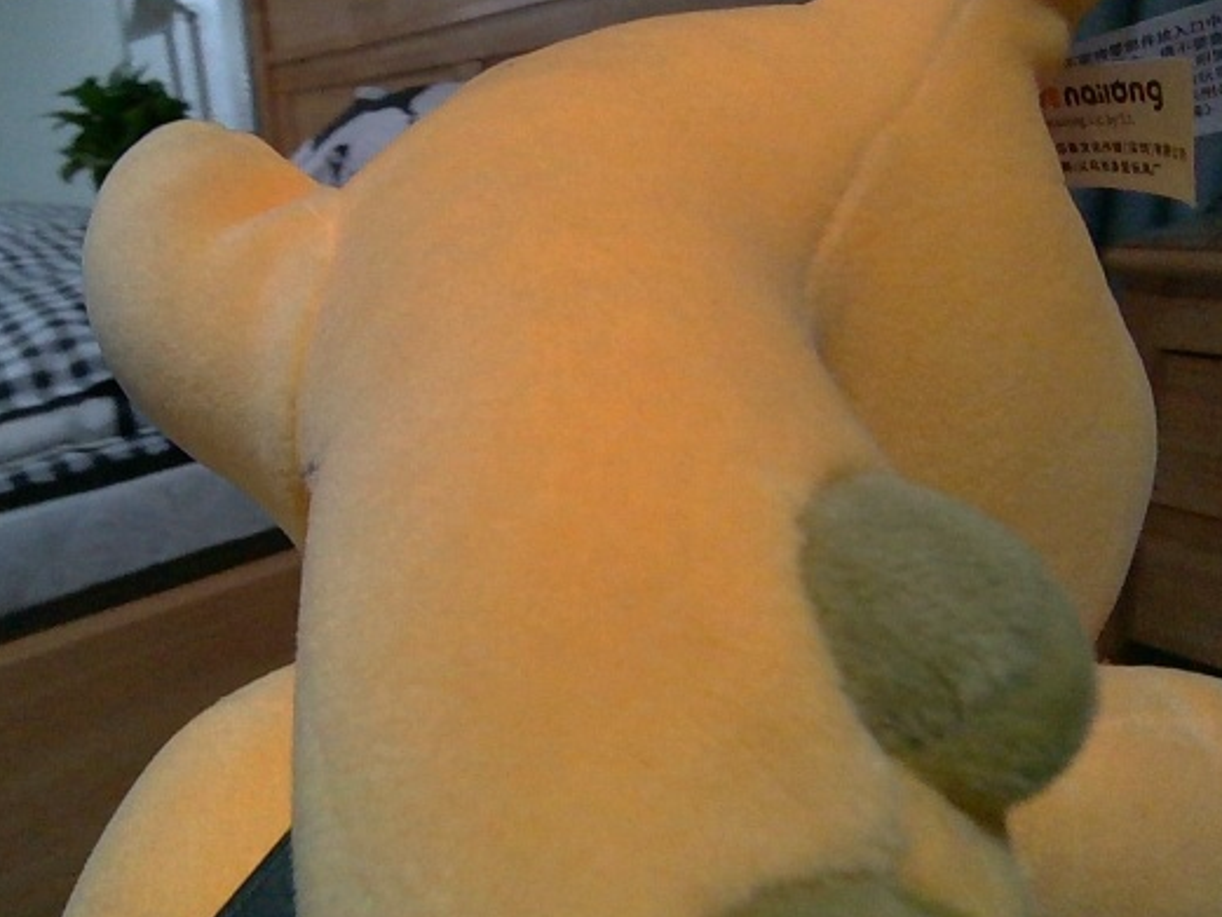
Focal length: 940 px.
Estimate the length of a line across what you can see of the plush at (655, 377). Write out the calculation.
Actual size ≈ 13.5 cm
Opposite edges: (123, 377), (1143, 377)
Size in pixels = 1143 − 123 = 1020 px
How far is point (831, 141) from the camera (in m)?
0.109
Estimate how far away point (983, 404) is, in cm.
11.4
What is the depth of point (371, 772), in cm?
6.3
